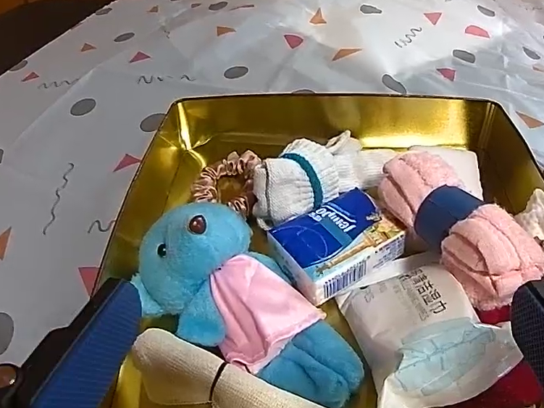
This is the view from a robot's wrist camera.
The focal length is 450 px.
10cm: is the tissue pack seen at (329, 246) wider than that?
no
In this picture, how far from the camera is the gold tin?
about 38.3cm
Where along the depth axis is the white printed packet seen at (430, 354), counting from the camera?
about 19.1cm
